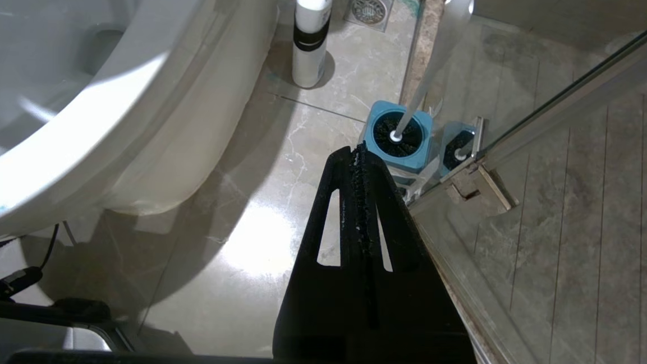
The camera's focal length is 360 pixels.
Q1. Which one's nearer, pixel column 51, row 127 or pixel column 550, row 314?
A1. pixel column 51, row 127

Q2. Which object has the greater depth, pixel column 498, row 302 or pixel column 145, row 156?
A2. pixel column 498, row 302

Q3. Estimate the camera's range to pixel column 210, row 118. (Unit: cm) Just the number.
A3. 63.2

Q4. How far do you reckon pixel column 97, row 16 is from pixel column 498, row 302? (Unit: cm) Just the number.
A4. 80.1

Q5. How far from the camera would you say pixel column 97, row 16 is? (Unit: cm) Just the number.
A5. 51.3

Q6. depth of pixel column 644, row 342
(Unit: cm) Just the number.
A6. 66.7

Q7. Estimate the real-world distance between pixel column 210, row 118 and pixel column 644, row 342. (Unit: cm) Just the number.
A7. 87.6

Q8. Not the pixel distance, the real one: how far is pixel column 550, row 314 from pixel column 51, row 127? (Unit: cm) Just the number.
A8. 78.9

